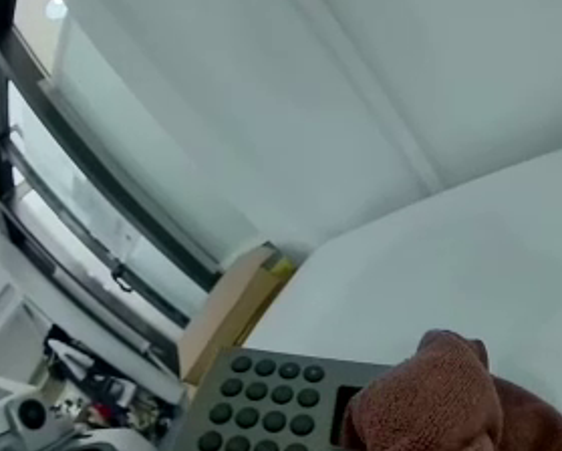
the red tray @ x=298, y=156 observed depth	not in view
depth of the surface at x=222, y=319	57.0 centimetres
can see the reddish-brown cloth	yes
camera depth of the surface at x=164, y=407	320.3 centimetres
